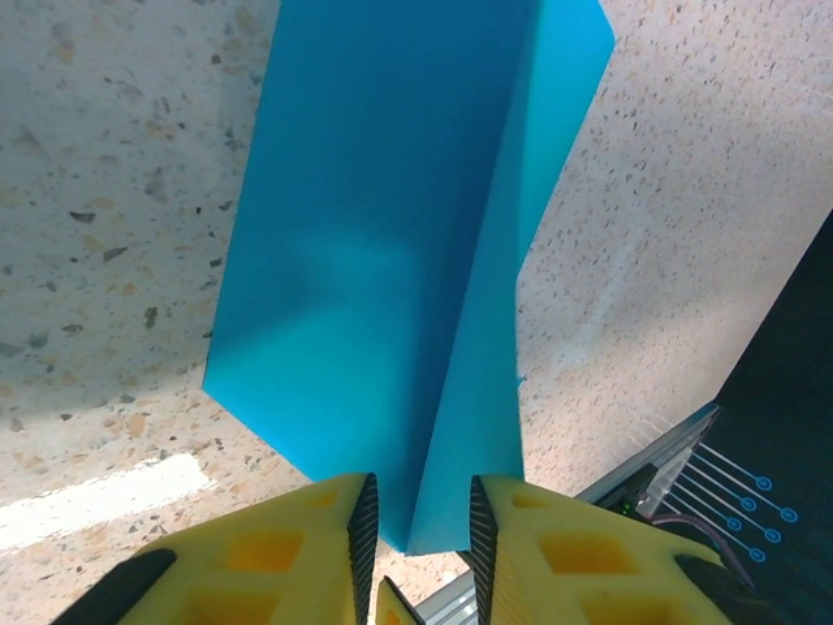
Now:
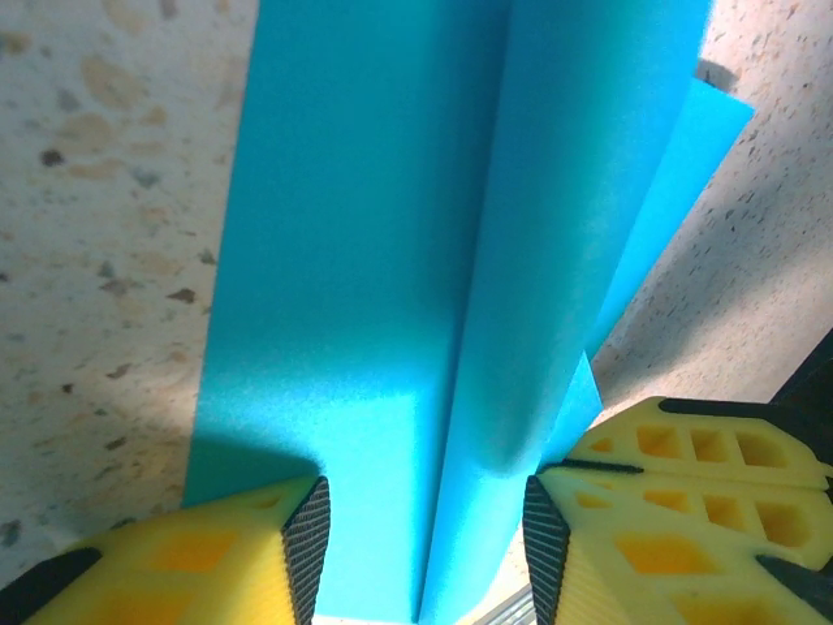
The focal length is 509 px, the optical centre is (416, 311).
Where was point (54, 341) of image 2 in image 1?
[197, 175]
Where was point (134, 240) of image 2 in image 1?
[245, 116]
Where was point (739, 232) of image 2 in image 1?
[642, 196]
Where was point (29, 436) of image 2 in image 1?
[173, 241]
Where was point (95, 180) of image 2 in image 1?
[232, 75]
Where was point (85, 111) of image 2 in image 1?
[234, 36]
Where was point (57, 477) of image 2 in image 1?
[181, 279]
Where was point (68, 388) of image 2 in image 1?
[198, 210]
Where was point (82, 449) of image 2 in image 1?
[197, 261]
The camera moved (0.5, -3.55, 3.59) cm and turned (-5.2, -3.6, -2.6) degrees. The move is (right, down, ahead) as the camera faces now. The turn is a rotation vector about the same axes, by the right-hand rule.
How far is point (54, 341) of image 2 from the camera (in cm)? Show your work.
Match in image 1: (197, 175)
Lens distortion: small
Corrected for the turn = (197, 175) rotated by (5.2, 3.6, 2.6) degrees = (236, 119)
Shift in y = 119 − 341 = -222 px
Pixels from centre = 119 − 311 = -192 px
Depth = (focal length × move down − pixels from centre × move ahead) ÷ shift = (509 × (-3.55) − (-192) × 3.59) ÷ (-222) = (-1806.95 − (-689.28)) ÷ (-222) = -1117.67 ÷ (-222) = 5.0 cm
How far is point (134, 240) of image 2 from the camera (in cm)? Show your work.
Match in image 1: (245, 116)
Lens distortion: small
Corrected for the turn = (245, 116) rotated by (5.2, 3.6, 2.6) degrees = (284, 58)
Shift in y = 58 − 240 = -182 px
Pixels from centre = 58 − 311 = -253 px
Depth = (focal length × move down − pixels from centre × move ahead) ÷ shift = (509 × (-3.55) − (-253) × 3.59) ÷ (-182) = (-1806.95 − (-908.27)) ÷ (-182) = -898.68 ÷ (-182) = 4.9 cm
